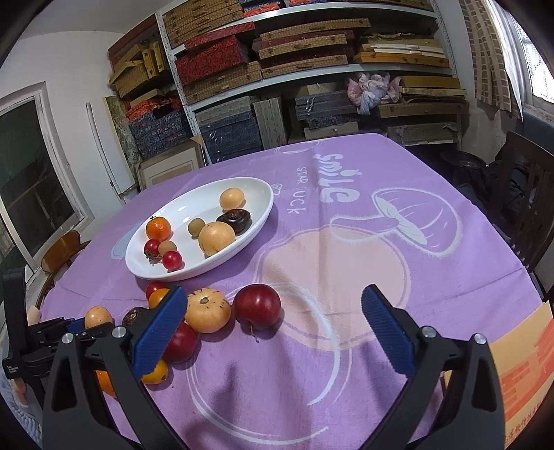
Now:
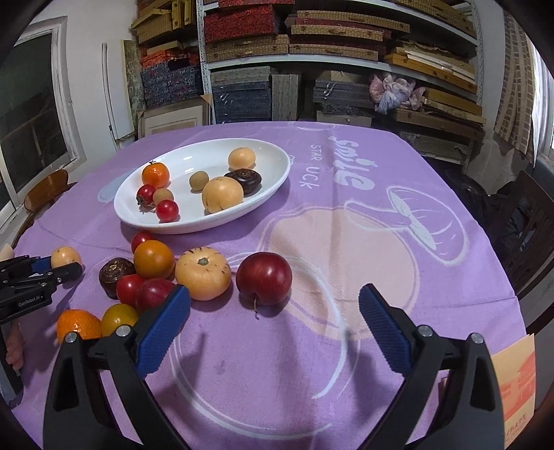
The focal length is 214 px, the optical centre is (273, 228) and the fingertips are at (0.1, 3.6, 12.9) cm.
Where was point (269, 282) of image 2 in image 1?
[257, 310]
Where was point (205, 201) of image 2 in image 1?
[202, 246]
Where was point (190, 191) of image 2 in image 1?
[190, 237]
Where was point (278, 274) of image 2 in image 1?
[266, 302]
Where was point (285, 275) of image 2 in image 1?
[272, 301]
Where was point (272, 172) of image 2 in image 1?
[259, 206]
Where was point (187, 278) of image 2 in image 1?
[192, 316]
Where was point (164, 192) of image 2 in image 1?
[167, 244]
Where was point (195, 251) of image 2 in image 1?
[197, 293]
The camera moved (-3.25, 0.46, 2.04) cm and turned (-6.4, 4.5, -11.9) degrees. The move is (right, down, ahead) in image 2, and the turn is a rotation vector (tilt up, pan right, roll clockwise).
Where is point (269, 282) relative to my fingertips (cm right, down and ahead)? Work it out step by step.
Match in image 1: (257, 310)
Lens distortion: small
With the camera's turn undone = (257, 310) rotated by (6.4, -4.5, 11.9) degrees = (227, 278)
Disparity in x = 227 − 269 = -42 px
Pixels from centre = 227 − 273 = -46 px
Depth = (focal length × move right − pixels from centre × move ahead) / disparity = (214 × (-3.25) − (-46) × 2.04) / (-42) = (-695.5 − (-93.84)) / (-42) = -601.66 / (-42) = 14.3 cm
Right of the camera = (x − centre x) × depth / focal length = (269 − 273) × 14.3 / 214 = -0.3 cm
Down from the camera = (y − centre y) × depth / focal length = (282 − 228) × 14.3 / 214 = 3.6 cm
Offset = (right, down, depth) − fingertips = (-0.3, 3.6, 14.3) − (0.1, 3.6, 12.9) = (-0.4, 0.0, 1.4) cm
Between the fingers? maybe
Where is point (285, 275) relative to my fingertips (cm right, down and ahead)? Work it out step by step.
Match in image 1: (272, 301)
Lens distortion: small
With the camera's turn undone = (272, 301) rotated by (6.4, -4.5, 11.9) degrees = (243, 272)
Disparity in x = 243 − 285 = -42 px
Pixels from centre = 243 − 273 = -30 px
Depth = (focal length × move right − pixels from centre × move ahead) / disparity = (214 × (-3.25) − (-30) × 2.04) / (-42) = (-695.5 − (-61.2)) / (-42) = -634.3 / (-42) = 15.1 cm
Right of the camera = (x − centre x) × depth / focal length = (285 − 273) × 15.1 / 214 = 0.8 cm
Down from the camera = (y − centre y) × depth / focal length = (275 − 228) × 15.1 / 214 = 3.3 cm
Offset = (right, down, depth) − fingertips = (0.8, 3.3, 15.1) − (0.1, 3.6, 12.9) = (0.7, -0.3, 2.2) cm
Between the fingers? no
